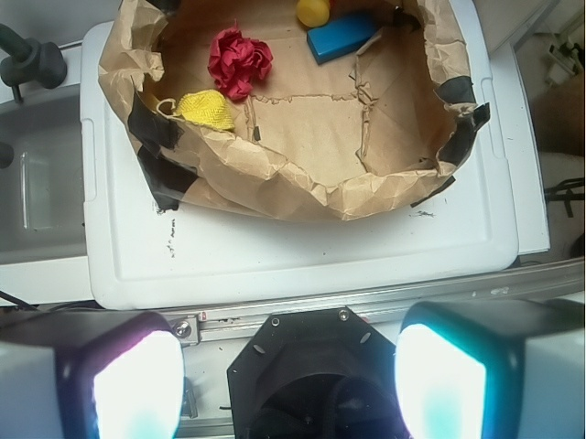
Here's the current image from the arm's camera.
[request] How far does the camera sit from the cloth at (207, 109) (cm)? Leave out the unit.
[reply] 24
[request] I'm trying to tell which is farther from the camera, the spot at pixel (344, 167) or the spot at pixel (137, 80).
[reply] spot at pixel (344, 167)
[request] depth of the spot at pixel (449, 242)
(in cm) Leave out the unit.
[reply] 28
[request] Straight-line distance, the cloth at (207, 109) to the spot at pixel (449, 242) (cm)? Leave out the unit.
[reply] 25
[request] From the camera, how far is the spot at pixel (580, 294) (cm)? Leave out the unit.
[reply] 27
